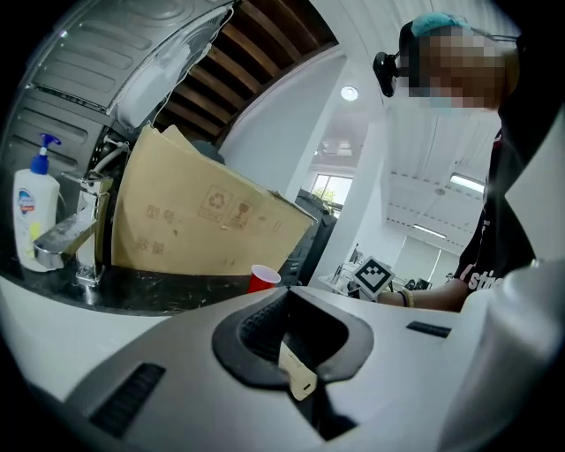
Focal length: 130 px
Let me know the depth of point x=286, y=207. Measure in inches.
That's 14.8 inches.
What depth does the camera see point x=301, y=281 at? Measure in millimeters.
I'd estimate 1450 millimeters.
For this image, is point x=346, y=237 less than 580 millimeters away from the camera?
No.
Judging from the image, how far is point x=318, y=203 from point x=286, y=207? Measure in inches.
Straight line: 29.5 inches.
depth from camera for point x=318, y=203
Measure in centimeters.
Looks like 106.3 centimeters.
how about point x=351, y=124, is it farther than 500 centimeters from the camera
No.
